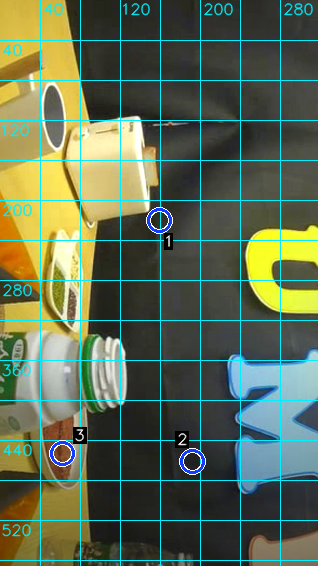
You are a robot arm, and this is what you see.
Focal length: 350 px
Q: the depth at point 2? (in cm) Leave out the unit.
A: 71.2
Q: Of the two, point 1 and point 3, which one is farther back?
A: point 1
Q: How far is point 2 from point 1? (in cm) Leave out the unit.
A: 62.2
